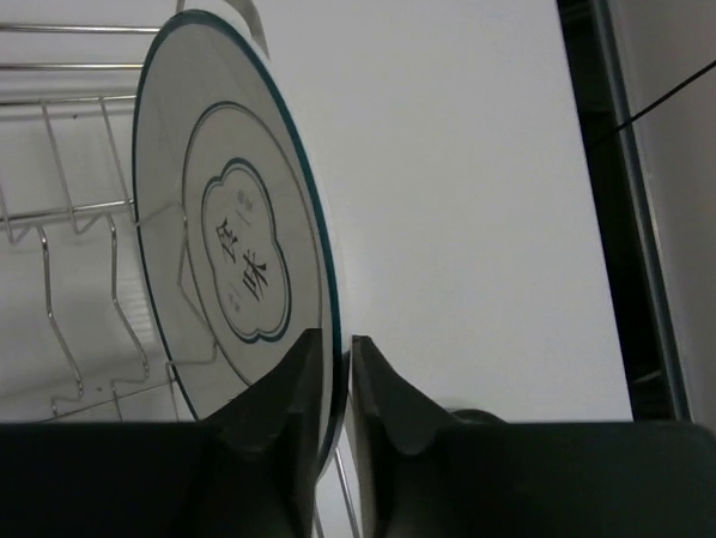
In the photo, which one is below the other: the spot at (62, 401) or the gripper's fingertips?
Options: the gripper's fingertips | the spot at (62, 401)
the spot at (62, 401)
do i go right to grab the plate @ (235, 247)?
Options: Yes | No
No
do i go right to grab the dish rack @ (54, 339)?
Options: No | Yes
No
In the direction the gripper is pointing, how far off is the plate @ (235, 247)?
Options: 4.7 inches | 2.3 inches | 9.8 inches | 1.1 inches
2.3 inches
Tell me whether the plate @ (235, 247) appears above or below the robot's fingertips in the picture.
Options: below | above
above
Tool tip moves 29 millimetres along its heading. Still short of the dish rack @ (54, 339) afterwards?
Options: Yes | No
Yes
